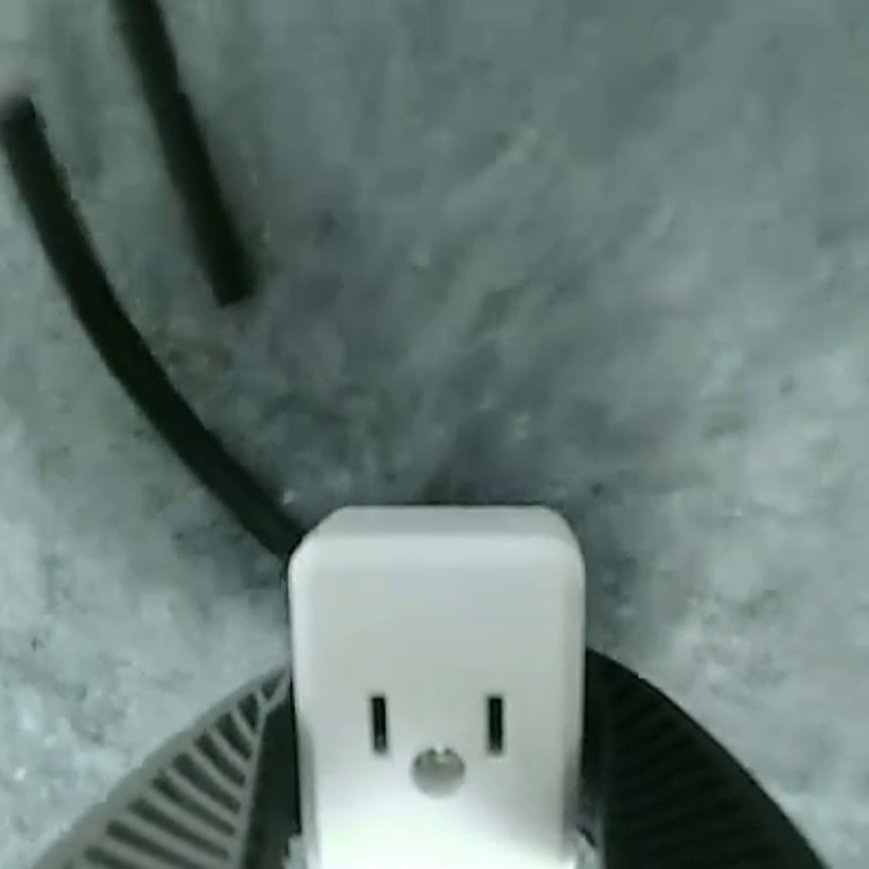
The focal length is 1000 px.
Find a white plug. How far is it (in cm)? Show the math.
Position in the image: (440, 617)
Edge pixels: (300, 763), (577, 763)
Size in the image = 577 - 300 = 277 px
Real size ≈ 3.1 cm
Distance = focal length × real size / size in the image = 1000 × 3.1 / 277 = 11.2 cm
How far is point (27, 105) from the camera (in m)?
0.120
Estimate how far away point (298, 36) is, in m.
0.111
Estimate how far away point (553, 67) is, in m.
0.107
